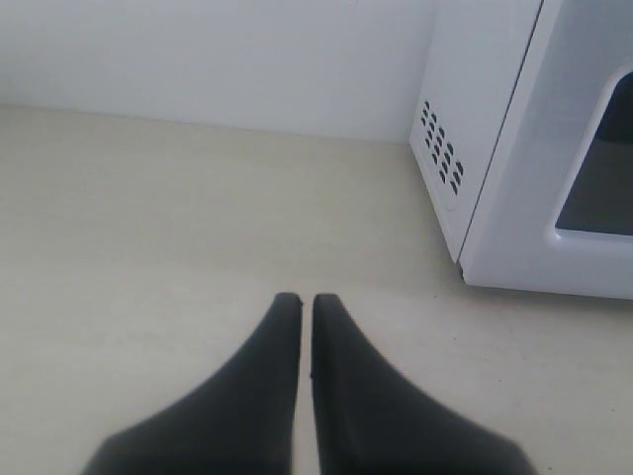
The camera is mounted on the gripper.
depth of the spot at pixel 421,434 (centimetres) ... 5.9
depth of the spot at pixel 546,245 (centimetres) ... 36.5
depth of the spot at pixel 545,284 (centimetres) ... 38.7
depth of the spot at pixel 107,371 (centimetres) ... 31.0
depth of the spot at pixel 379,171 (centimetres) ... 56.1
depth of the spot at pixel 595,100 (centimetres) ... 30.7
